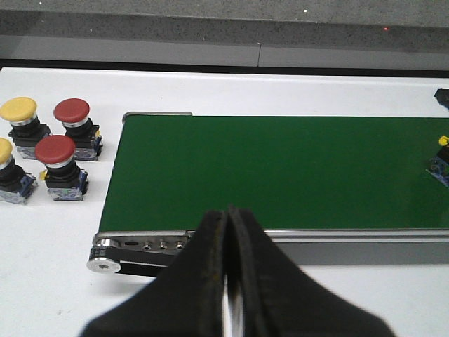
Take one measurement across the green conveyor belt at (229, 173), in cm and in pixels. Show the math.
Real size: about 32.1 cm
Edge pixels: (113, 173), (427, 173)
Apparent size = 427 - 113 = 314 px
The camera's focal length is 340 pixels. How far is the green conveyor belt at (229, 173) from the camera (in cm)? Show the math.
Depth = focal length * real size / apparent size = 340 * 32.1 / 314 = 34.8 cm
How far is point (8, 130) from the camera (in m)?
0.464
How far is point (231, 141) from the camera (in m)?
0.380
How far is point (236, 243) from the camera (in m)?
0.093
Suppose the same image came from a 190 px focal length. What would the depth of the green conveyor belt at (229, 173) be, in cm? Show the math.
Depth = focal length * real size / apparent size = 190 * 32.1 / 314 = 19.4 cm
